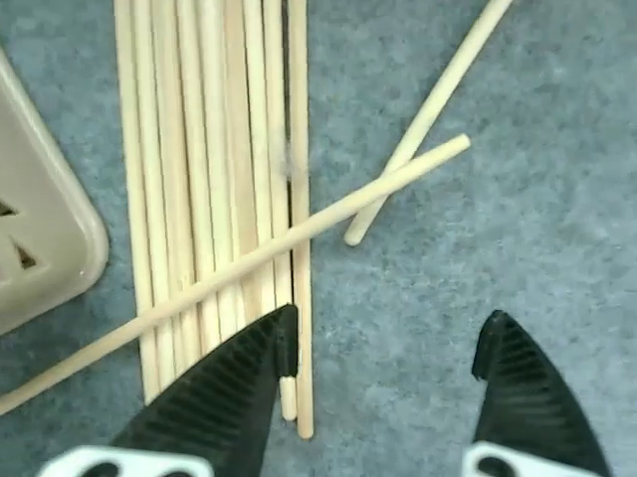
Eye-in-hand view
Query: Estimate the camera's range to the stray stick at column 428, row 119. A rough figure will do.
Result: 142 mm
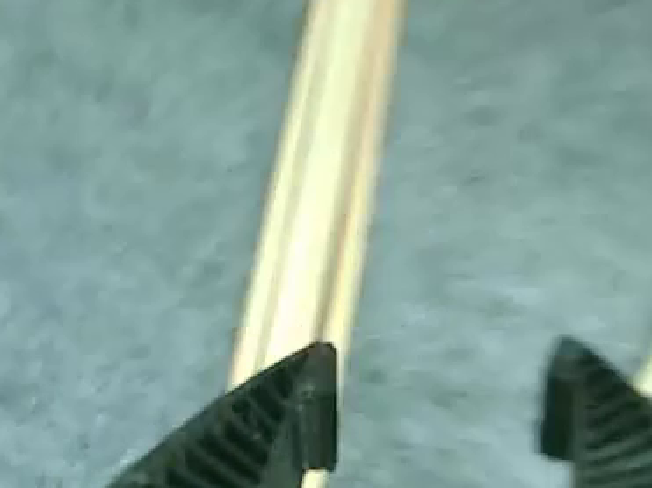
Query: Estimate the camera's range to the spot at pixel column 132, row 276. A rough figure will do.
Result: 209 mm
